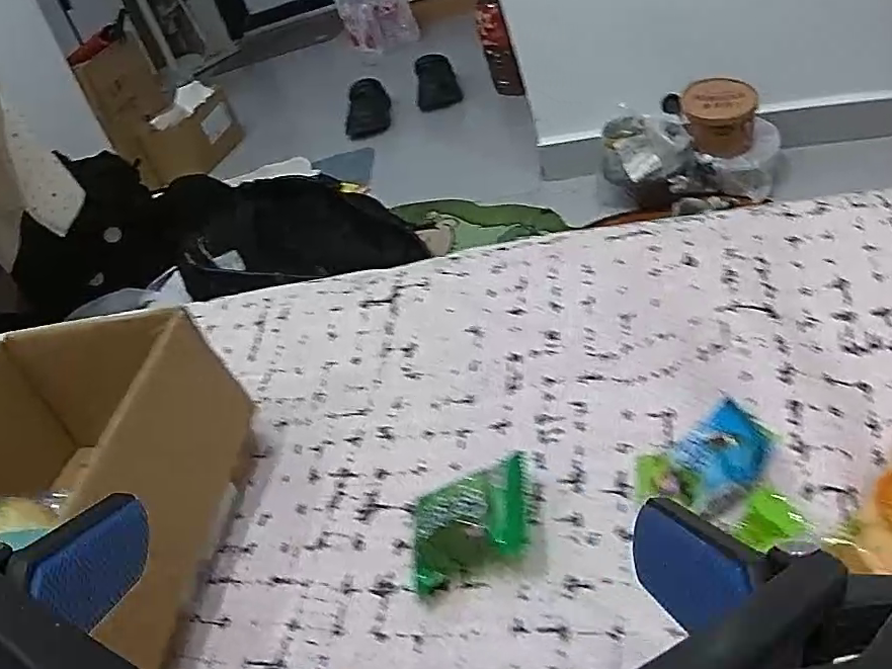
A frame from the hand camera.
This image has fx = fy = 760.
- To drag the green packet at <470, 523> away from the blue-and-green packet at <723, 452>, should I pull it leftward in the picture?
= yes
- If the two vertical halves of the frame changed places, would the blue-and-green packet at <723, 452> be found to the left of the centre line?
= yes
